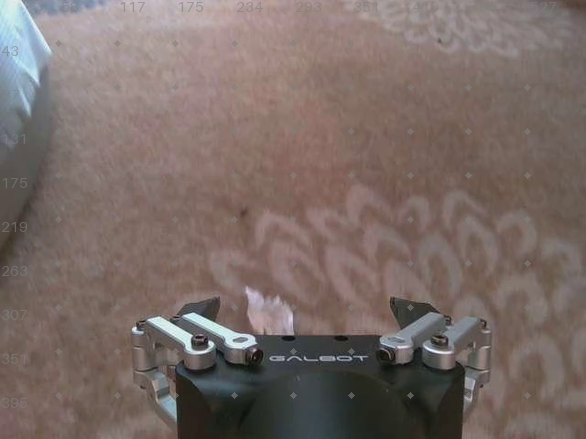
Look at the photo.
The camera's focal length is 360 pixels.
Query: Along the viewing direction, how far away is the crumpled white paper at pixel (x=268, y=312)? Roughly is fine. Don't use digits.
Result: Twenty-seven centimetres.
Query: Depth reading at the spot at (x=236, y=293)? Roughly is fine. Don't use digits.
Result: Twenty-eight centimetres.
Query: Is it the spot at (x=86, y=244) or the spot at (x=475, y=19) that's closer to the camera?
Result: The spot at (x=86, y=244).
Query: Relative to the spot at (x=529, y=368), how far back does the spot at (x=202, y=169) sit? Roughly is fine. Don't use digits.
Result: Eleven centimetres.
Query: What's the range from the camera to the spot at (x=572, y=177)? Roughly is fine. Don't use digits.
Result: Thirty-eight centimetres.
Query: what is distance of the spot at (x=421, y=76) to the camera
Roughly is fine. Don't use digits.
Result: Fifty centimetres.
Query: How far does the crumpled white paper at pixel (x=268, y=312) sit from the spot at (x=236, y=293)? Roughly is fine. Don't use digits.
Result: Three centimetres.
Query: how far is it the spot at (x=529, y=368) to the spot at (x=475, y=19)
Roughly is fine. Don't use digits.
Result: Sixty-one centimetres.
